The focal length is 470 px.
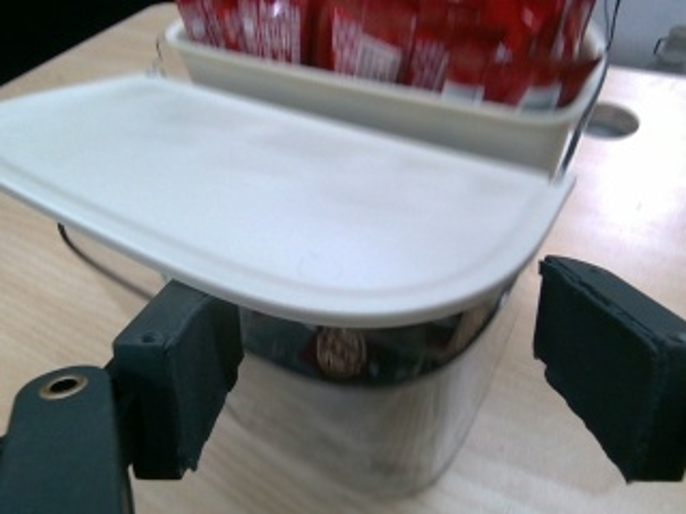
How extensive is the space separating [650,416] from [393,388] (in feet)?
0.253

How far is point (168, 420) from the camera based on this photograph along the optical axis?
0.224 feet

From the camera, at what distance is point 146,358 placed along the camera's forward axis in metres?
0.066

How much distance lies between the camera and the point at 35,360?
0.831ft

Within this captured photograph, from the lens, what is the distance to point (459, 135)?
0.135m

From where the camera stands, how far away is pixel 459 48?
135 mm

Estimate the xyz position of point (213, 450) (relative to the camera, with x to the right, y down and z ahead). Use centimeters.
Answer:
(-5.8, 8.7, 20.9)

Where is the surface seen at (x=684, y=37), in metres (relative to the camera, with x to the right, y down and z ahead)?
(1.144, -0.736, 1.526)

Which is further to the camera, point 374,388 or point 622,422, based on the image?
point 374,388

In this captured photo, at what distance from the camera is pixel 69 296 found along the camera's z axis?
28.1cm

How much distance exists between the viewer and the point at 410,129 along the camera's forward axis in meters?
0.142

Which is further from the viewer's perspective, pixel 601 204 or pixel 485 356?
pixel 601 204

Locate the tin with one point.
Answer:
(369, 414)

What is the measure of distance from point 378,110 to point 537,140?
0.157 ft

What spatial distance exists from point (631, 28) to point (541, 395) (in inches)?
80.73

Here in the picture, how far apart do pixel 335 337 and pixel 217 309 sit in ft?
0.174

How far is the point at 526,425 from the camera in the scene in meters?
0.203

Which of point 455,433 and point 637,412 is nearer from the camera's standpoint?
point 637,412
